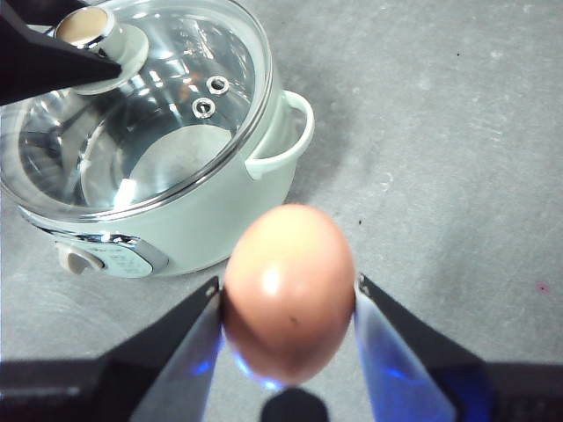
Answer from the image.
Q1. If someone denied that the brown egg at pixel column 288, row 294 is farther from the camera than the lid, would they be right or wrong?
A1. right

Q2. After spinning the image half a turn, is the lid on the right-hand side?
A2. yes

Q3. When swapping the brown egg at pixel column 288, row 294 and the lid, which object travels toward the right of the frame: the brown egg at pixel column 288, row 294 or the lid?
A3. the lid

